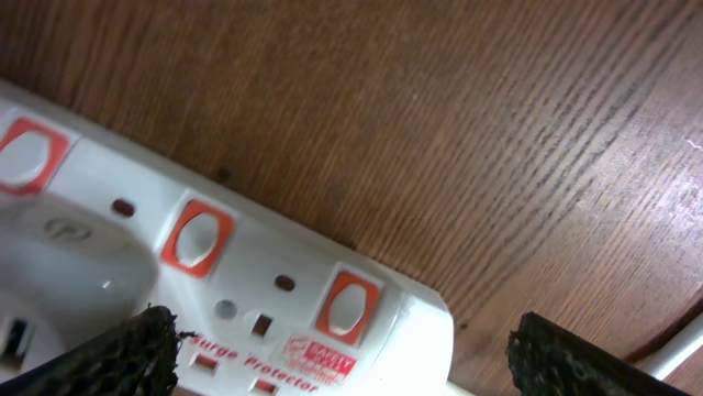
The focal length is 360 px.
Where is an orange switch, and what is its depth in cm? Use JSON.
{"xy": [353, 297], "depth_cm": 12.1}
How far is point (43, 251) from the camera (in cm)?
7.9
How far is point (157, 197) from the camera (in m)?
0.11
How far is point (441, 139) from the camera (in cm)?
13.4
